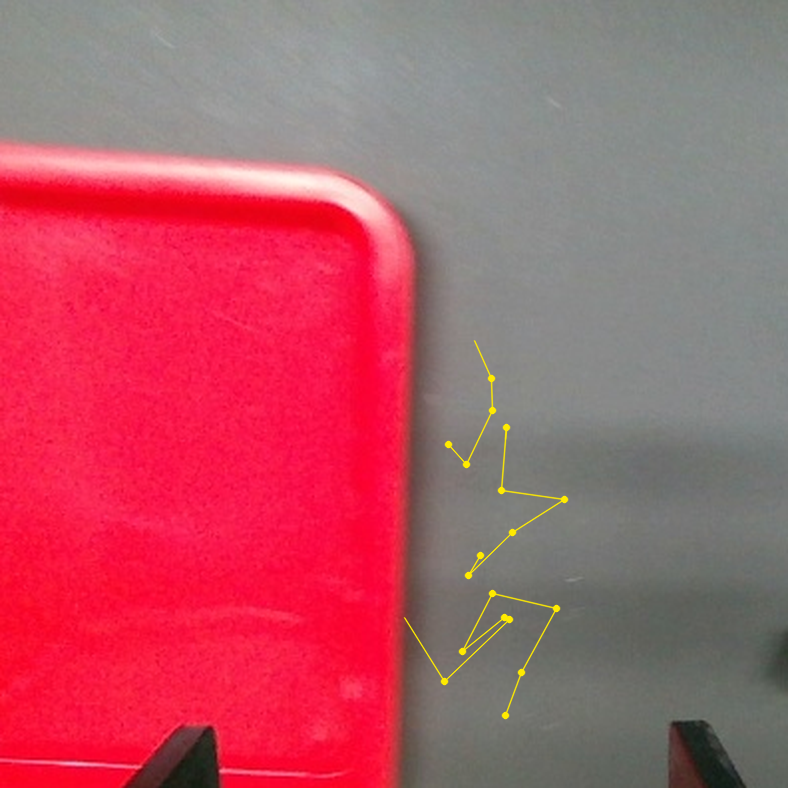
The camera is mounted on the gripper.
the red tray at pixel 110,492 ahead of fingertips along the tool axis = 8 in.
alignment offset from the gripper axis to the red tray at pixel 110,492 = 7 in left, 2 in up.
